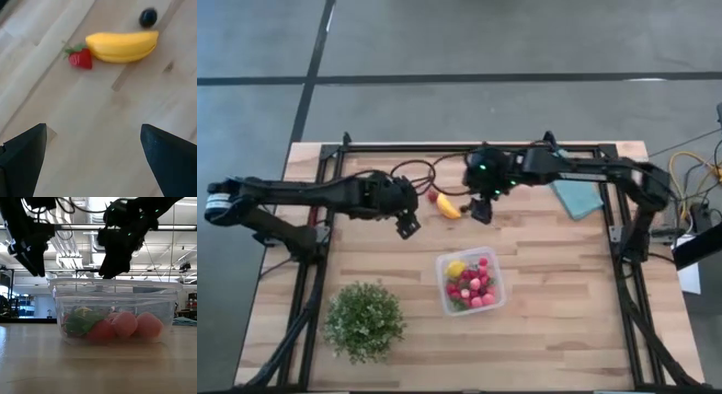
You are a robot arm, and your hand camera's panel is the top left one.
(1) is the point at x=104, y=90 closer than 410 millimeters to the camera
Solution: Yes.
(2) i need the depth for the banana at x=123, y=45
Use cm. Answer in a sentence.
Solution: The distance between the lens and the banana at x=123, y=45 is 22.6 centimeters.
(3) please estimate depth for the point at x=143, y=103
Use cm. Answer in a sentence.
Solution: Looking through the camera, the point at x=143, y=103 is about 24.3 centimeters away.
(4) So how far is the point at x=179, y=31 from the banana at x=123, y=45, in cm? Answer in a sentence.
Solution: The estimated distance from the banana at x=123, y=45 to the point at x=179, y=31 is 8.7 centimeters.
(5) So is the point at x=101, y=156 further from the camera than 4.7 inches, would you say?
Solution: Yes.
